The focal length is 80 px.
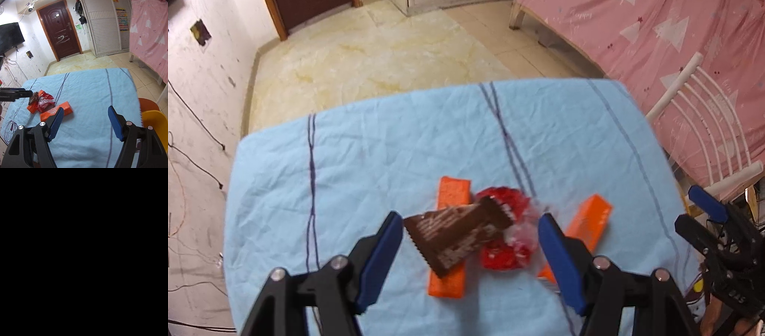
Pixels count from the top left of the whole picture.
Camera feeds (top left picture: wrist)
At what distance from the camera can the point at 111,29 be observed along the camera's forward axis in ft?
5.052

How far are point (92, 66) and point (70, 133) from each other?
1681 millimetres

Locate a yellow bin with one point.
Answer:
(162, 129)

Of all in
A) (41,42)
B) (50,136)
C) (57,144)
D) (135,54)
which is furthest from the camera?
(41,42)

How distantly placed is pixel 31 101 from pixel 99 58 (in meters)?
1.959

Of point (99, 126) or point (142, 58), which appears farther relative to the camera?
point (142, 58)

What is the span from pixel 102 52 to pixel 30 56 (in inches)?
71.57

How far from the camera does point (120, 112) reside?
16.2cm

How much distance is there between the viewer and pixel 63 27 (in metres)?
1.868

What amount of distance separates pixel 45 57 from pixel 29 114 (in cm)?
249.0

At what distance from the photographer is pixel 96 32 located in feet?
5.163

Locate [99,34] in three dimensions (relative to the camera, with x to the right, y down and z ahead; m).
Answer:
(0.369, -1.205, 1.610)

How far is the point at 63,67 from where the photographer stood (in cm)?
212.0

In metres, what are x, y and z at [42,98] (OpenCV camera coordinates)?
(-0.129, 0.045, 0.220)

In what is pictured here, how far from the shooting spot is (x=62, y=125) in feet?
0.568

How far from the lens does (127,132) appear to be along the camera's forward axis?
0.197ft

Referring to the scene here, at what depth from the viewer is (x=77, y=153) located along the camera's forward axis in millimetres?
113

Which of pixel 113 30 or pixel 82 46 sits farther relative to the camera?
pixel 82 46
